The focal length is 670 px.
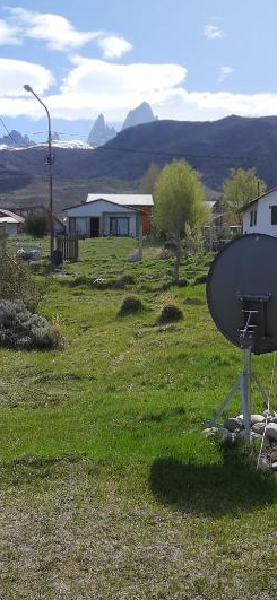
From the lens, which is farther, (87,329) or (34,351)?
(87,329)

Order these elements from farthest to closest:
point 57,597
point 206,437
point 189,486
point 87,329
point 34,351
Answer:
1. point 87,329
2. point 34,351
3. point 206,437
4. point 189,486
5. point 57,597

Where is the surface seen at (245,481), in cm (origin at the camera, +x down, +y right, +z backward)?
(151, 89, -559)

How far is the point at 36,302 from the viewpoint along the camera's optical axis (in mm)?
16260

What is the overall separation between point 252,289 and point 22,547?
127 inches

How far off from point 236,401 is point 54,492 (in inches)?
128

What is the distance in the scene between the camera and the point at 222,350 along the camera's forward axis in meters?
11.3

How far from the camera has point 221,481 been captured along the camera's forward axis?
222 inches

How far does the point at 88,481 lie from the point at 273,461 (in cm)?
163

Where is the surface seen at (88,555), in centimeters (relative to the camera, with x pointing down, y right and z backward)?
(170, -33, -452)

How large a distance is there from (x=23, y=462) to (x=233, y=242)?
2902 mm

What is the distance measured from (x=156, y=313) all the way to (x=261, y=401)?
846 centimetres

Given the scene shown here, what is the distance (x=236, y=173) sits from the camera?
6238cm

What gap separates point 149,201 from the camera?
221 ft

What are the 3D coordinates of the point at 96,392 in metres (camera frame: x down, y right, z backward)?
(1.31, -0.59, -9.58)

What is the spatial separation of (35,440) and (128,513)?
224cm

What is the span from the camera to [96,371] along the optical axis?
36.1 ft

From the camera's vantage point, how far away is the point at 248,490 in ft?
17.8

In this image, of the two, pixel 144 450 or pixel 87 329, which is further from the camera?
pixel 87 329

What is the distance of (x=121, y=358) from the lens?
1197 cm

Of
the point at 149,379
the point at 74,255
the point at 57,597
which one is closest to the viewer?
the point at 57,597

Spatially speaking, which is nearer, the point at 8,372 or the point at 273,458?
the point at 273,458

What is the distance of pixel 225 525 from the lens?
4.88 m
